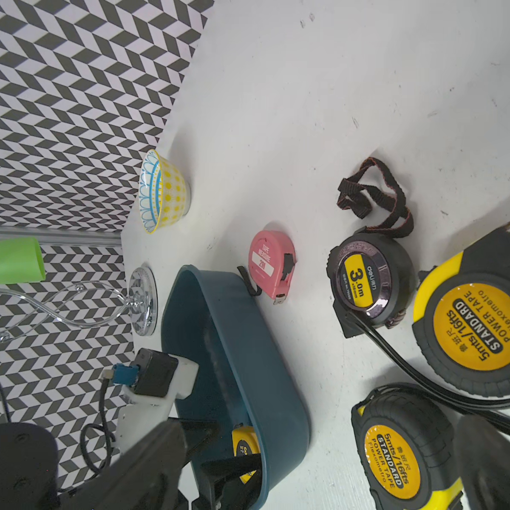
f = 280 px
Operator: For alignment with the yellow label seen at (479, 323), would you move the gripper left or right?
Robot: Hmm, right.
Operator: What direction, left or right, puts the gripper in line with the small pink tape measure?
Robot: Going by the photo, left.
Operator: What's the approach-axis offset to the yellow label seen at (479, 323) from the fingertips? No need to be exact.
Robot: Approximately 5 centimetres.
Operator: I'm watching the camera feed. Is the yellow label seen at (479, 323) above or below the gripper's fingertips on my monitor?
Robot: The yellow label seen at (479, 323) appears above the gripper's fingertips in the frame.
